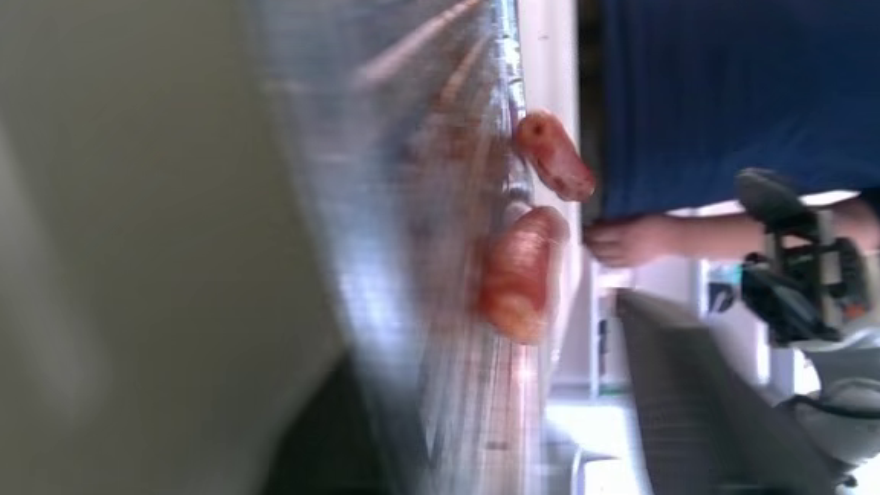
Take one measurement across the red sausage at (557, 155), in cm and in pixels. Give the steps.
True span ≈ 1.7 cm
Edge pixels: (538, 172), (571, 145)
Span in the image = sqrt((571 - 538)^2 + (172 - 145)^2) = 43 px
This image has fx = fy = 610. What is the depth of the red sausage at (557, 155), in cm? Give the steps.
Depth = focal length * true span / span in the image = 610 * 1.7 / 43 = 24.1 cm
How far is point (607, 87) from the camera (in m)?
0.790
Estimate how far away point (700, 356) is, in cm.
7.8
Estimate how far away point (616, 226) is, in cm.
85.3
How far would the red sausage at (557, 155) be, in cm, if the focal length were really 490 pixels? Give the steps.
Depth = focal length * true span / span in the image = 490 * 1.7 / 43 = 19.4 cm
